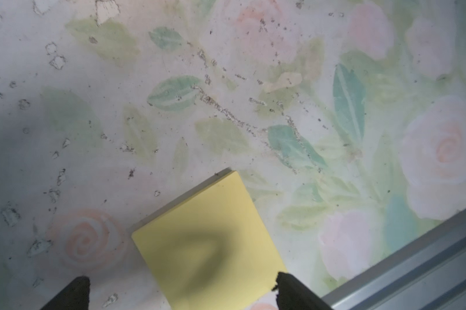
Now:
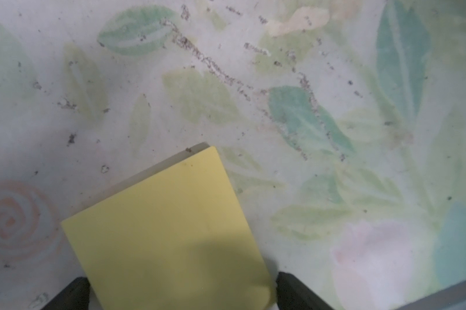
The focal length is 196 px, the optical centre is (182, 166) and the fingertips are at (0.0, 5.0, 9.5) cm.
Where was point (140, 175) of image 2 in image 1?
[183, 196]
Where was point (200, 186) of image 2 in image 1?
[228, 199]
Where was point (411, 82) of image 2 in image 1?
[356, 117]
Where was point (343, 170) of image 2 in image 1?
[320, 179]
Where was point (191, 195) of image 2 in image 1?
[223, 206]
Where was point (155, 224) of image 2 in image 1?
[199, 229]
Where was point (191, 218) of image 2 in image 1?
[224, 222]
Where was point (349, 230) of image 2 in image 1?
[328, 220]
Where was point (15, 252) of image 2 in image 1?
[90, 264]
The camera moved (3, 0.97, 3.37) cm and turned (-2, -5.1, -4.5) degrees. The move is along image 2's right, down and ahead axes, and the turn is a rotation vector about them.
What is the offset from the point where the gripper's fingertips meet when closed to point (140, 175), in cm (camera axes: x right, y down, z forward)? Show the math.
Same point in image 1: (183, 196)
Lens distortion: small
Corrected for the turn = (183, 196) rotated by (2, 5.1, 4.5) degrees = (198, 190)
Parallax in x = 198 - 140 = 58 px
Pixels from centre = 198 - 182 = 16 px
Depth = (focal length * move right - pixels from centre * move ahead) / parallax = (196 * 3 - 16 * 3.37) / 58 = (588 - 53.92) / 58 = 534.08 / 58 = 9.2 cm
Right of the camera = (x - centre x) * depth / focal length = (140 - 182) * 9.2 / 196 = -2.0 cm
Down from the camera = (y - centre y) * depth / focal length = (175 - 166) * 9.2 / 196 = 0.4 cm
Offset = (right, down, depth) - fingertips = (-2.0, 0.4, 9.2) - (0.0, 5.0, 9.5) = (-2.0, -4.6, -0.3) cm
Between the fingers? no
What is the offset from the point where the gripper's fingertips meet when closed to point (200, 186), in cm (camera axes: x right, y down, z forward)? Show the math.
Same point in image 1: (228, 199)
Lens distortion: small
Corrected for the turn = (228, 199) rotated by (2, 5.1, 4.5) degrees = (244, 197)
Parallax in x = 244 - 200 = 44 px
Pixels from centre = 244 - 182 = 62 px
Depth = (focal length * move right - pixels from centre * move ahead) / parallax = (196 * 3 - 62 * 3.37) / 44 = (588 - 208.94) / 44 = 379.06 / 44 = 8.6 cm
Right of the camera = (x - centre x) * depth / focal length = (200 - 182) * 8.6 / 196 = 0.8 cm
Down from the camera = (y - centre y) * depth / focal length = (186 - 166) * 8.6 / 196 = 0.9 cm
Offset = (right, down, depth) - fingertips = (0.8, 0.9, 8.6) - (0.0, 5.0, 9.5) = (0.8, -4.1, -0.9) cm
Between the fingers? no
